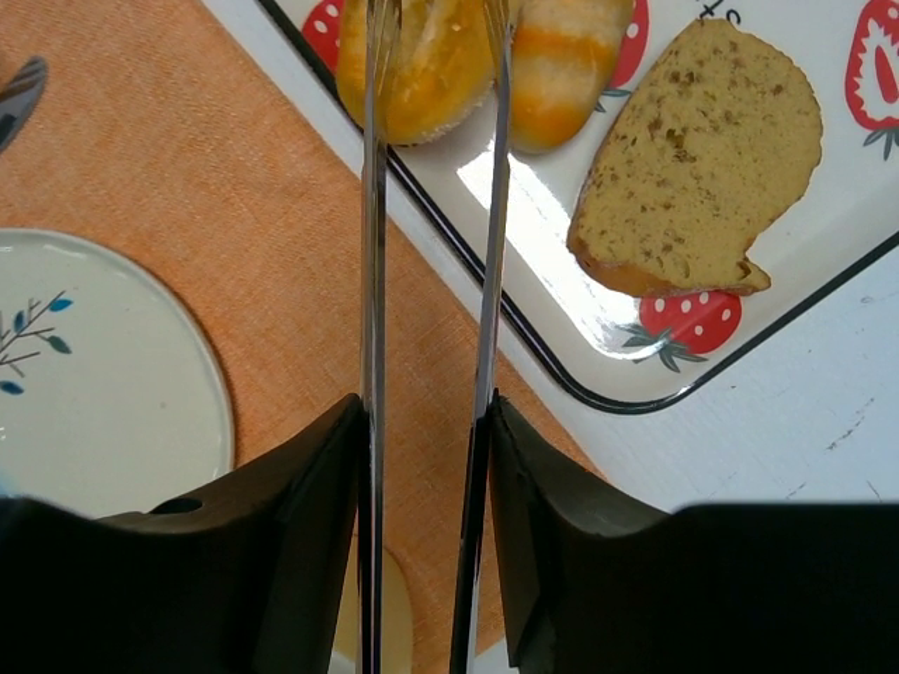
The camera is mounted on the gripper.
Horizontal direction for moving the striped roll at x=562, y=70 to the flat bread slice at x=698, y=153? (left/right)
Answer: Right
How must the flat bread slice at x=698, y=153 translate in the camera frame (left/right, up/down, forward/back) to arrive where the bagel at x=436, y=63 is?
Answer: Left 114 mm, up 25 mm, back 28 mm
